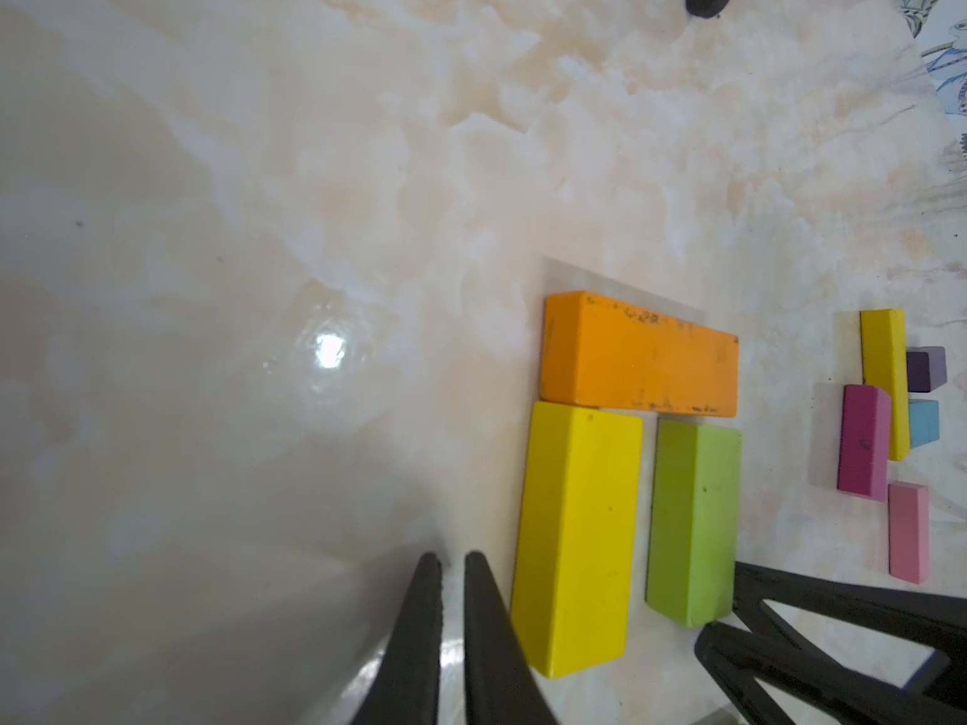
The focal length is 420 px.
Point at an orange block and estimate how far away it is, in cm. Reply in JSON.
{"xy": [629, 359], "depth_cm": 11.9}
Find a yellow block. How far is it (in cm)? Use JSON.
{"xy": [571, 590], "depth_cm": 10.3}
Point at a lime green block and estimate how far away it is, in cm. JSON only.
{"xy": [696, 481], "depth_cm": 13.5}
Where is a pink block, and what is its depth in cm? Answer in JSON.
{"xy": [867, 400], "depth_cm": 24.6}
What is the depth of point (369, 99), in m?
0.093
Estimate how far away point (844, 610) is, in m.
0.140
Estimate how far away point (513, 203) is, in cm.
11.5
